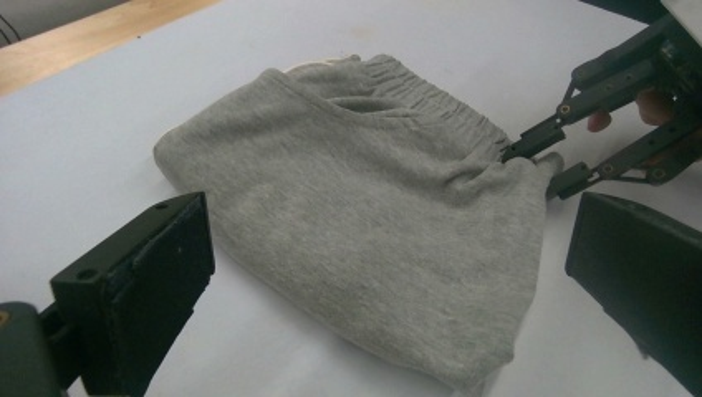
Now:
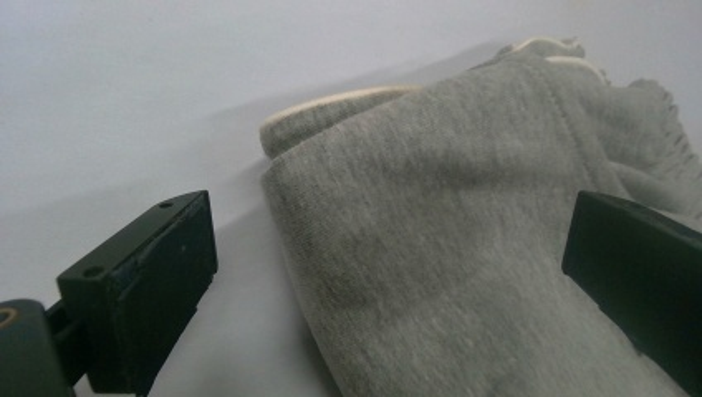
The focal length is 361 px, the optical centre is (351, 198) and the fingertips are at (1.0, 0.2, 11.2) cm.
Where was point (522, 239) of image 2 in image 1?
[304, 150]
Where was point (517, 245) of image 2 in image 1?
[300, 154]
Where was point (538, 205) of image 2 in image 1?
[305, 132]
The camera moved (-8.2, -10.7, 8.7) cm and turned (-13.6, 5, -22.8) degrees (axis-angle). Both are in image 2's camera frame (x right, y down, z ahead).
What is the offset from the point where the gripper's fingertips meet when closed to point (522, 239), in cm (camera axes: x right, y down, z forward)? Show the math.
Match in image 1: (304, 150)
Lens distortion: small
Without the rotation = (304, 150) rotated by (13.6, -5, 22.8) degrees = (310, 36)
Shift in x = 310 - 522 = -212 px
Pixels from centre = 310 - 351 = -41 px
Depth = (focal length * move right - pixels from centre * move ahead) / shift = (361 * (-8.2) - (-41) * 8.7) / (-212) = (-2960.2 - (-356.7)) / (-212) = -2603.5 / (-212) = 12.3 cm
Right of the camera = (x - centre x) * depth / focal length = (522 - 351) * 12.3 / 361 = 5.8 cm
Down from the camera = (y - centre y) * depth / focal length = (239 - 198) * 12.3 / 361 = 1.4 cm
From the fingertips = (right, down, depth) - fingertips = (5.8, 1.4, 12.3) - (1.0, 0.2, 11.2) = (4.8, 1.2, 1.1) cm
If I closed now, would that point be between the fingertips? maybe
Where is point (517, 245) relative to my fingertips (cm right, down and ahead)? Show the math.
Match in image 1: (300, 154)
Lens distortion: small
Without the rotation = (300, 154) rotated by (13.6, -5, 22.8) degrees = (304, 39)
Shift in x = 304 - 517 = -213 px
Pixels from centre = 304 - 351 = -47 px
Depth = (focal length * move right - pixels from centre * move ahead) / shift = (361 * (-8.2) - (-47) * 8.7) / (-213) = (-2960.2 - (-408.9)) / (-213) = -2551.3 / (-213) = 12.0 cm
Right of the camera = (x - centre x) * depth / focal length = (517 - 351) * 12.0 / 361 = 5.5 cm
Down from the camera = (y - centre y) * depth / focal length = (245 - 198) * 12.0 / 361 = 1.6 cm
From the fingertips = (right, down, depth) - fingertips = (5.5, 1.6, 12.0) - (1.0, 0.2, 11.2) = (4.5, 1.4, 0.8) cm
If I closed now, would that point be between the fingertips? maybe
